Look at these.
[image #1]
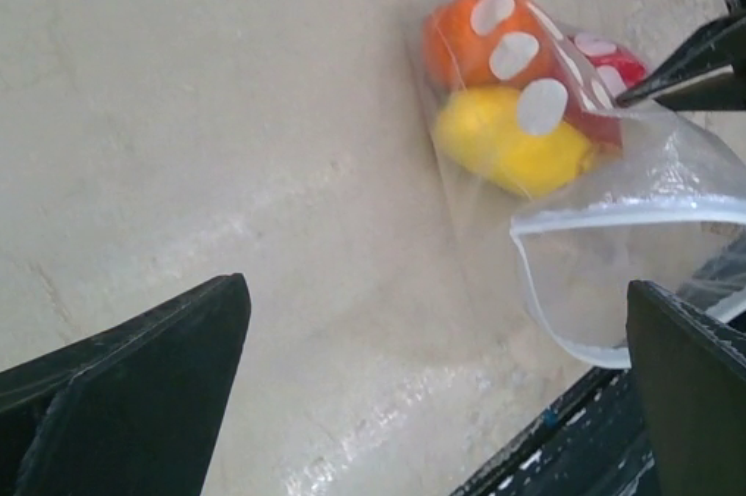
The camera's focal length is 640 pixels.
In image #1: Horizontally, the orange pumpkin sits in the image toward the right.
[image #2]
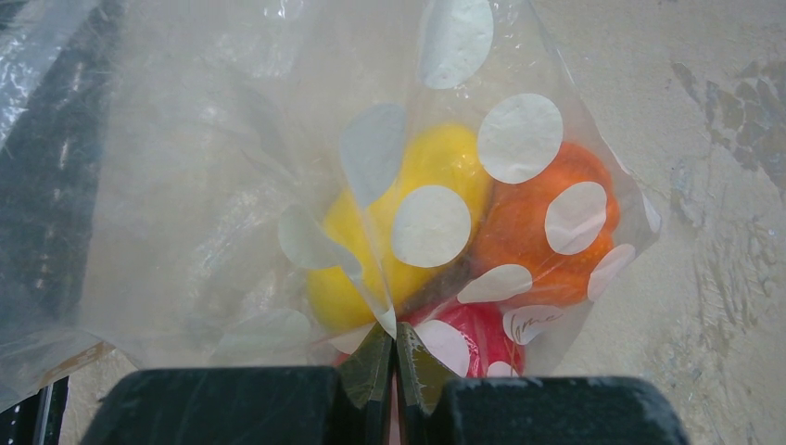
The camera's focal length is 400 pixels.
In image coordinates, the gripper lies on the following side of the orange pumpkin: left.
